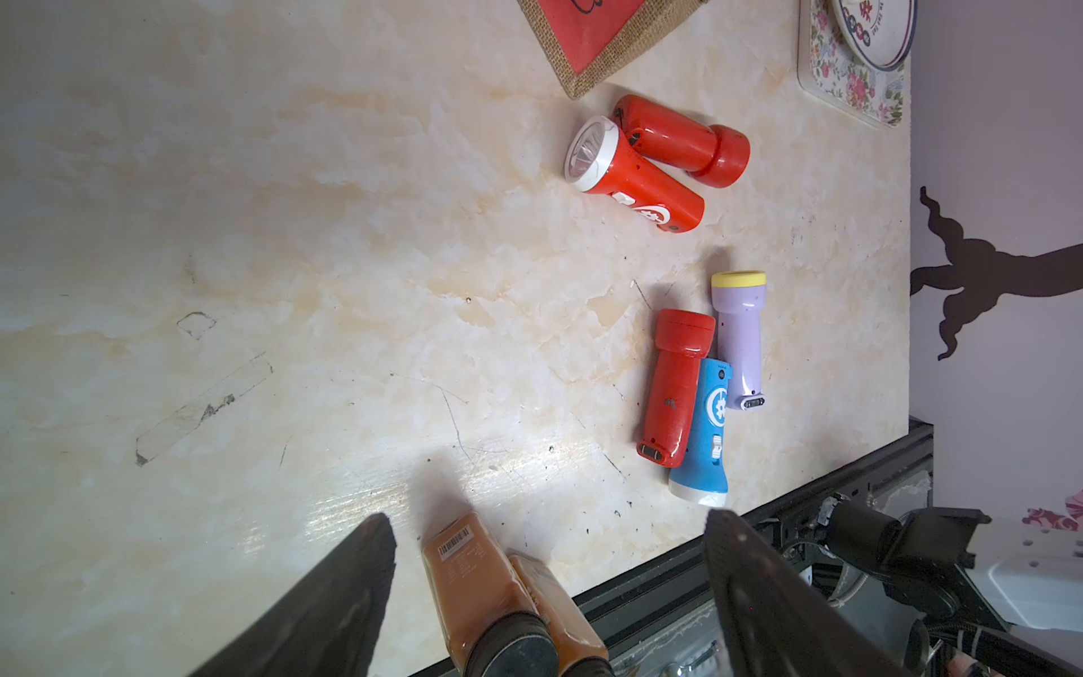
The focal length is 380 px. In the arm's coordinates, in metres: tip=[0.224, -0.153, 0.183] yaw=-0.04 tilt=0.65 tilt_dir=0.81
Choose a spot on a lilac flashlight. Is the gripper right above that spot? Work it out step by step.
Lilac flashlight: pixel (739, 290)
Going straight down, the gripper lands at: (428, 408)
Gap right in the image ~ 0.260 m
Gap up in the image ~ 0.081 m
Image right, in the arm's axes = (cos(yaw), sin(yaw)) = (cos(-0.04), sin(-0.04)) = (0.999, -0.040)
Image up, in the arm's axes = (-sin(yaw), cos(yaw)) = (0.040, 0.999)
Move = gap right * image right + gap up * image up = 0.260 * (0.999, -0.040) + 0.081 * (0.040, 0.999) = (0.263, 0.071) m
Goal = tip + move = (0.224, -0.153) + (0.263, 0.071) = (0.487, -0.082) m
Length of the move = sqrt(0.263**2 + 0.071**2) = 0.272 m
Lined up (within 0.02 m)? 0.272 >= 0.02, so no
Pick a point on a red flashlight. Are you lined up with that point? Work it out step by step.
Red flashlight: pixel (682, 334)
Going straight down, the gripper lands at: (428, 408)
Gap right in the image ~ 0.193 m
Gap up in the image ~ 0.045 m
Image right, in the arm's axes = (cos(yaw), sin(yaw)) = (cos(-0.04), sin(-0.04)) = (0.999, -0.040)
Image up, in the arm's axes = (-sin(yaw), cos(yaw)) = (0.040, 0.999)
Move = gap right * image right + gap up * image up = 0.193 * (0.999, -0.040) + 0.045 * (0.040, 0.999) = (0.195, 0.037) m
Goal = tip + move = (0.224, -0.153) + (0.195, 0.037) = (0.419, -0.116) m
Length of the move = sqrt(0.195**2 + 0.037**2) = 0.198 m
Lined up (within 0.02 m)? 0.198 >= 0.02, so no
